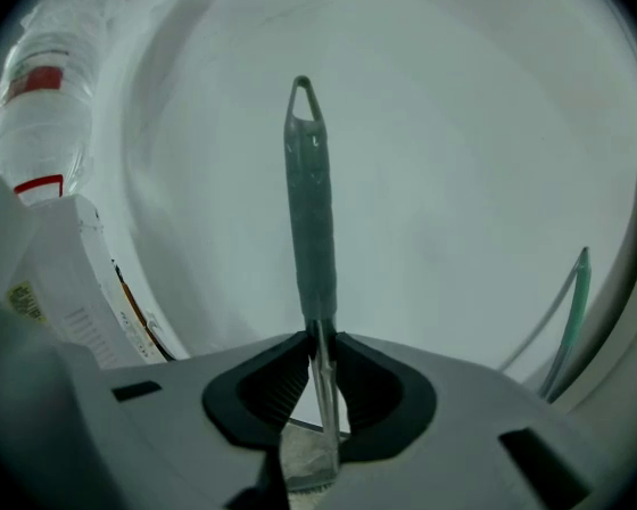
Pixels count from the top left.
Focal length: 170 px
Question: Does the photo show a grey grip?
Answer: Yes

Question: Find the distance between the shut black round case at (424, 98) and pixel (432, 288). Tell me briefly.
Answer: I can't spot any shut black round case.

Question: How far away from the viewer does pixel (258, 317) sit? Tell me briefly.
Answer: Somewhere near 26.0 cm.

